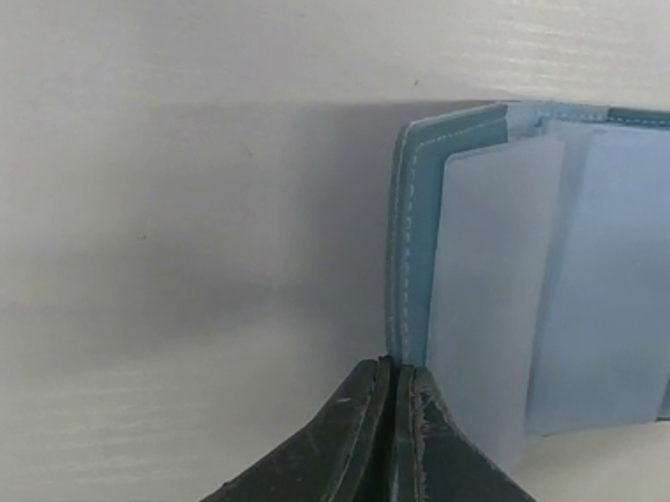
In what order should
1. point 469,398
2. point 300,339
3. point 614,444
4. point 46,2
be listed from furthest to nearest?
point 614,444, point 300,339, point 469,398, point 46,2

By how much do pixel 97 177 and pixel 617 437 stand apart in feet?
0.619

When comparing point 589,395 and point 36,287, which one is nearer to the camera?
point 36,287

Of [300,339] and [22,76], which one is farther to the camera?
[300,339]

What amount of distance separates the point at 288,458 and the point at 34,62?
101 millimetres

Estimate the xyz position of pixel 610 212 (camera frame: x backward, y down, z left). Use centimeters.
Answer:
(-20.9, -1.1, -7.8)

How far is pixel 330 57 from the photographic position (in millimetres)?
175

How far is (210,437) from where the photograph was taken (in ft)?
0.651

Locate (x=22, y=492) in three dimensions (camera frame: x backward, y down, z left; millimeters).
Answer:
(-186, 57, 73)

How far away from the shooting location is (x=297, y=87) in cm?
17.5

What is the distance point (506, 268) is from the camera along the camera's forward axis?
0.554ft

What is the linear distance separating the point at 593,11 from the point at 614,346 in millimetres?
99

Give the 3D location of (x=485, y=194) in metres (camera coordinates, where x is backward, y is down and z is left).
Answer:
(-0.157, -0.012, -0.031)

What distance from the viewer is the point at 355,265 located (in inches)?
7.69

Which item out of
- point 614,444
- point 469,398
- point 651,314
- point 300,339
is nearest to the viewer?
point 469,398

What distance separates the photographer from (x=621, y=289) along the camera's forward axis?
0.220m

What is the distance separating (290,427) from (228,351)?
3.0 cm

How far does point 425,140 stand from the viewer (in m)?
0.144

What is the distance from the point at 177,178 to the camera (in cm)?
17.3

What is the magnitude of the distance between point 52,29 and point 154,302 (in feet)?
0.201

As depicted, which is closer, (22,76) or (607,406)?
(22,76)

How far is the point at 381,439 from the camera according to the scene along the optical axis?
4.14 inches

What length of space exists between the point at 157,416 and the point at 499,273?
0.090 meters
